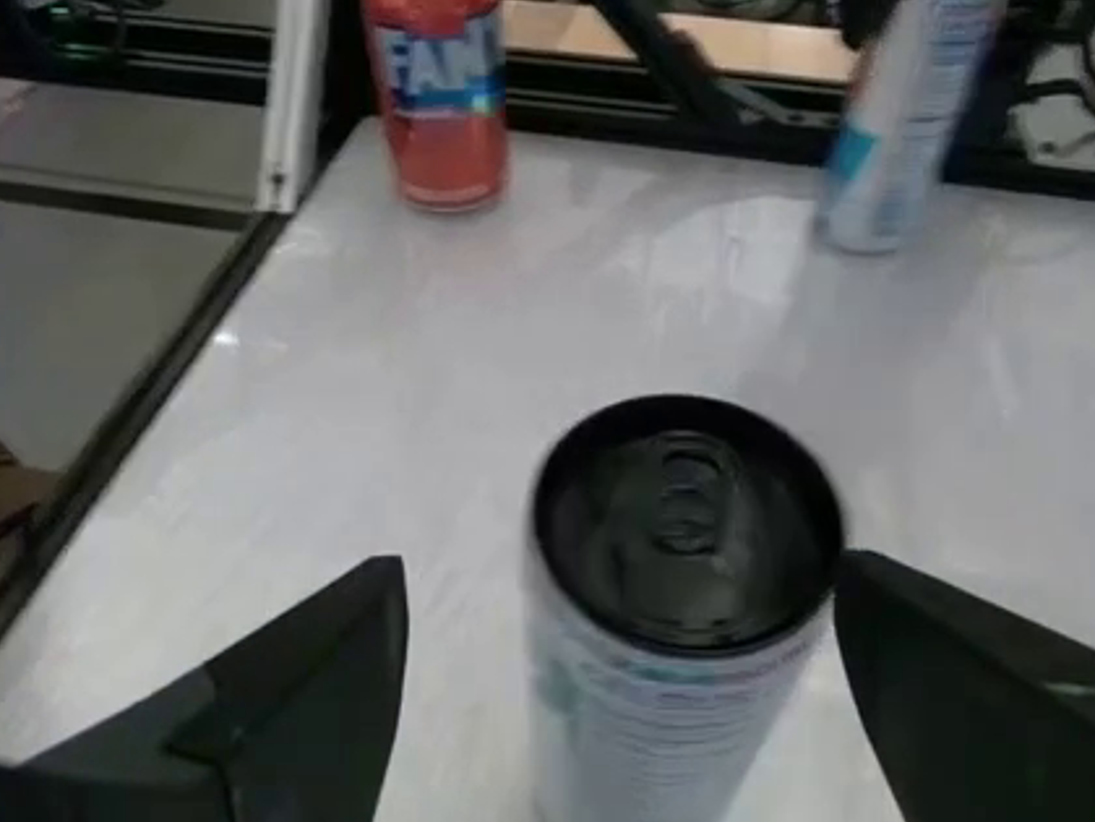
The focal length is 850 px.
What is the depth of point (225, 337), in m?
0.404
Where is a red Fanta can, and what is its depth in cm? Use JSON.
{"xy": [434, 30], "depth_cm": 37.8}
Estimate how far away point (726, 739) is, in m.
0.149
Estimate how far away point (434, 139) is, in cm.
42.2
